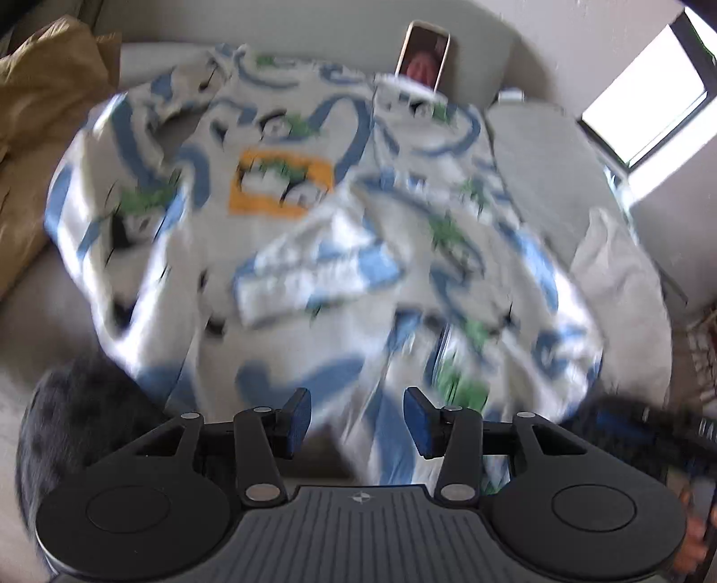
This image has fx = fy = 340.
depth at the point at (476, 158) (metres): 0.466
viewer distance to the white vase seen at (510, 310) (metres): can't see any white vase
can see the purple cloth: no
